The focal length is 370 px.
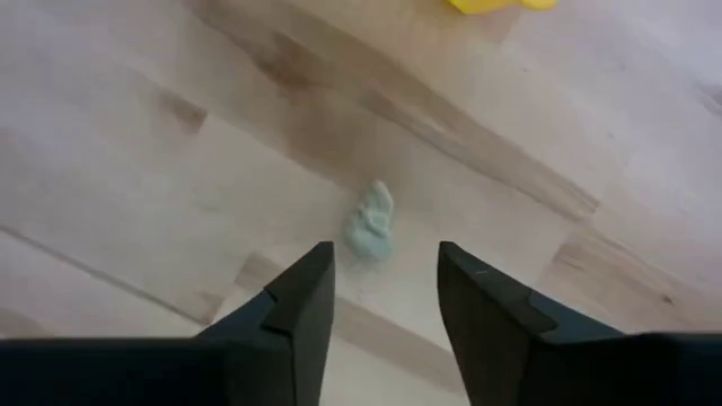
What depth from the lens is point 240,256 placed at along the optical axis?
0.165 m

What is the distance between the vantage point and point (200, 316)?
0.167 meters

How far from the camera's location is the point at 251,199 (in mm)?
161

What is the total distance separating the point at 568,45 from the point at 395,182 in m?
0.099

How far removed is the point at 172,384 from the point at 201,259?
139 millimetres

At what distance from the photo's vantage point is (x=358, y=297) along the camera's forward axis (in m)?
0.172

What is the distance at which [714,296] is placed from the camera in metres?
0.188

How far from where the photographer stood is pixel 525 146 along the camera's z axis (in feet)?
0.552

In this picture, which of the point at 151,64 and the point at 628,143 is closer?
the point at 151,64

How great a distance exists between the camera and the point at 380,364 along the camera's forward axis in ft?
0.585

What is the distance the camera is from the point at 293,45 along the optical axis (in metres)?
0.153

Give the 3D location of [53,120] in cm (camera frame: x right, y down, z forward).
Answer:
(-12.5, -3.3, 15.0)

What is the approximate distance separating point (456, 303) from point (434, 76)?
10.6cm

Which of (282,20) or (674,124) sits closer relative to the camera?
(282,20)

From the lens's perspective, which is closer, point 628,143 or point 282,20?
point 282,20

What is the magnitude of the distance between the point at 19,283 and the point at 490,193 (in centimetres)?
21.3

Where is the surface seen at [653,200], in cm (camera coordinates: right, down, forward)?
(14.5, 0.0, 17.7)

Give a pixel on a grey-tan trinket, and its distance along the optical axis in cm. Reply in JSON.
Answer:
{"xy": [370, 224], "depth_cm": 16.5}
